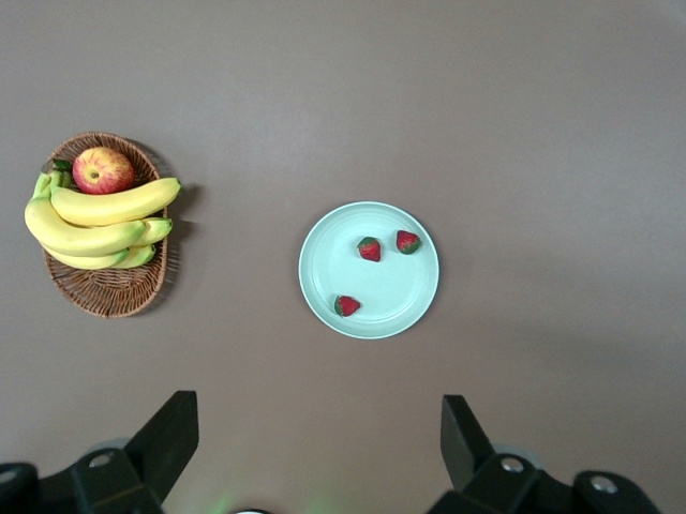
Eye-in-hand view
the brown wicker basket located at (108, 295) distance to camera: 66.2 centimetres
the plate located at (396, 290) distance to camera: 60.9 centimetres
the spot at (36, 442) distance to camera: 74.5 centimetres
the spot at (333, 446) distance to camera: 67.0 centimetres
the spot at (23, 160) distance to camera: 65.5 centimetres
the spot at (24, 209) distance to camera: 67.1 centimetres
